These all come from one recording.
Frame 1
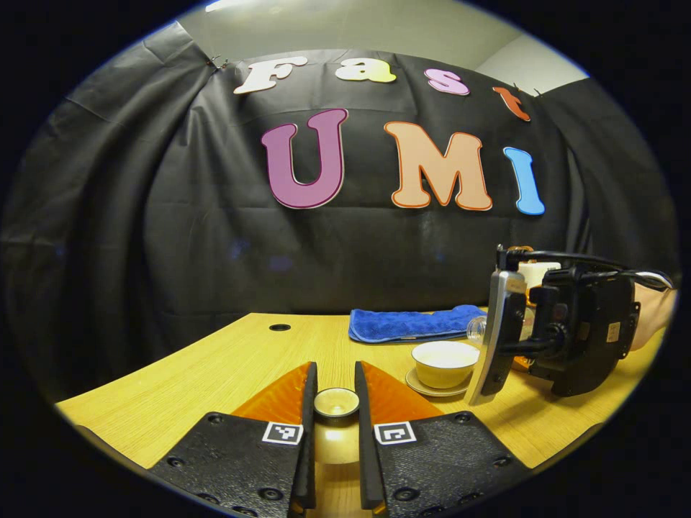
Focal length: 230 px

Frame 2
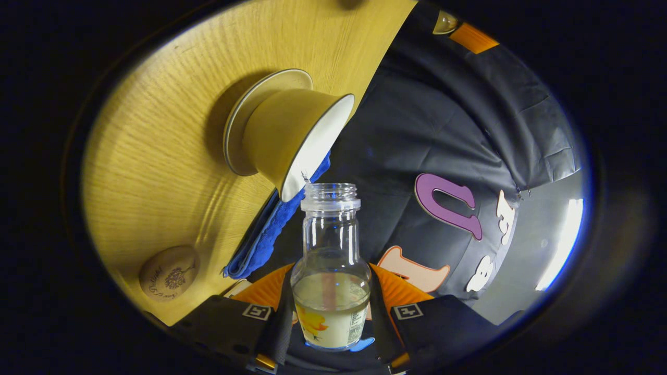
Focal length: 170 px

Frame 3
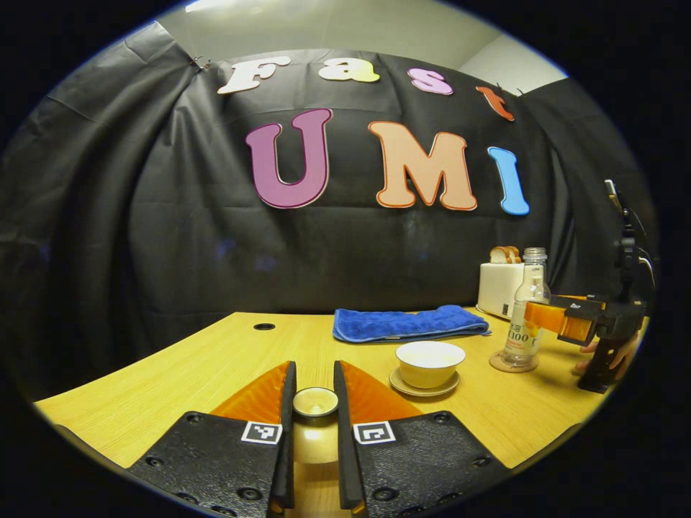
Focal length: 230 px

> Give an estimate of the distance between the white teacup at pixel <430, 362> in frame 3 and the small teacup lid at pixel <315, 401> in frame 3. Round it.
0.18 metres or so.
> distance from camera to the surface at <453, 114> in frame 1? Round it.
About 0.59 metres from the camera.
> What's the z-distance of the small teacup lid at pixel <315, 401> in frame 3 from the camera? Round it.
Roughly 0.10 metres from the viewpoint.
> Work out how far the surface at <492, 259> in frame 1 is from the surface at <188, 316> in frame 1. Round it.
Roughly 0.93 metres.
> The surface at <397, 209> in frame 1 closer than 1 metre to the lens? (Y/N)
Y.
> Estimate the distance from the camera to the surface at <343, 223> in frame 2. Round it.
Depth: 0.10 metres.
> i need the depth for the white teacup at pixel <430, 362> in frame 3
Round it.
0.23 metres from the camera.
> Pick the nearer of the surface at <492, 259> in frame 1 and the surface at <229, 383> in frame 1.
Going with the surface at <229, 383> in frame 1.
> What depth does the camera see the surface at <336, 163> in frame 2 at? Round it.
Roughly 0.57 metres from the viewpoint.
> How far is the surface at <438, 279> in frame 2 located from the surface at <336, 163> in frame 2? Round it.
approx 0.68 metres
